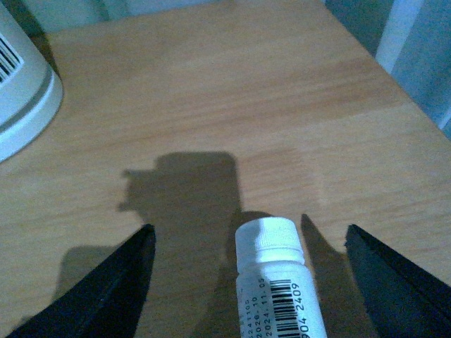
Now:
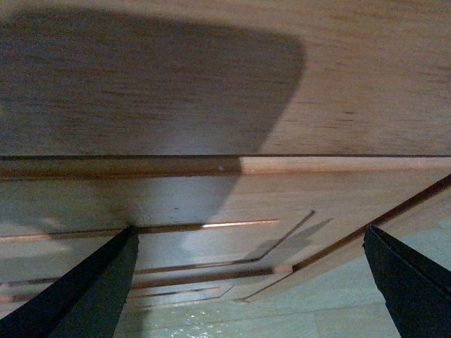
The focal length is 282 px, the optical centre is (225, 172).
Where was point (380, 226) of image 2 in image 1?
on the gripper
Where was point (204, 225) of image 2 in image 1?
out of view
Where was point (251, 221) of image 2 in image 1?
out of view
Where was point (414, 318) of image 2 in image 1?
on the gripper
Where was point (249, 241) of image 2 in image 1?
out of view
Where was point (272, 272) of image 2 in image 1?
out of view
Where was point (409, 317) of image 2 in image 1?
on the gripper
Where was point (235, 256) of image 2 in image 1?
out of view
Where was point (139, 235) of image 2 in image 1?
on the gripper
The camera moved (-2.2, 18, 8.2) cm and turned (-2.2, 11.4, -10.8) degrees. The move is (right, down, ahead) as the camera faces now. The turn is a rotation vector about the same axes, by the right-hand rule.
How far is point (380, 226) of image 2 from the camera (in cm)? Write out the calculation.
In image 1: it moves with the camera, so can't triangulate
Depth ≈ 13.0 cm
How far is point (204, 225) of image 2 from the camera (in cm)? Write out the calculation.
In image 1: out of view, so can't triangulate
Depth ≈ 10.5 cm
